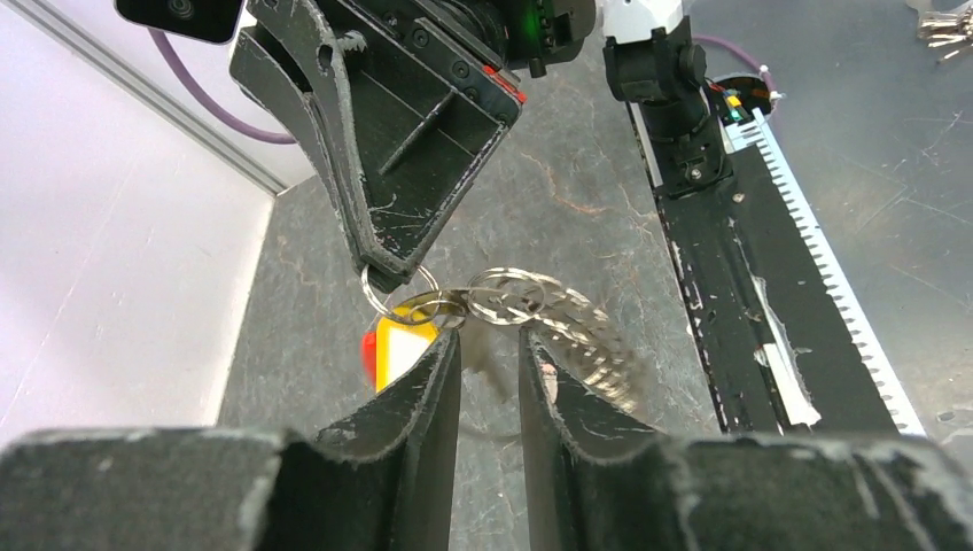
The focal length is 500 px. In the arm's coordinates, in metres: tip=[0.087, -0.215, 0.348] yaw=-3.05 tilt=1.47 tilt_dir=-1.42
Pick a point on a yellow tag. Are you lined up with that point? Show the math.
Yellow tag: at (403, 341)
Going straight down, the gripper lands at: (706, 496)
Error right in the picture ≈ -0.021 m
Error up in the picture ≈ -0.001 m
Picture right, in the arm's axes = (cos(yaw), sin(yaw)) = (cos(-3.05), sin(-3.05)) = (-0.996, -0.091)
Picture up, in the arm's axes = (-sin(yaw), cos(yaw)) = (0.091, -0.996)
Move = error right × picture right + error up × picture up = -0.021 × (-0.996, -0.091) + (-0.001) × (0.091, -0.996) = (0.021, 0.003) m
New position = tip + move = (0.087, -0.215) + (0.021, 0.003) = (0.108, -0.212) m
Length of the move = √(0.021² + 0.003²) = 0.021 m
Lined up (within 0.02 m)? 0.021 ≥ 0.02, so no
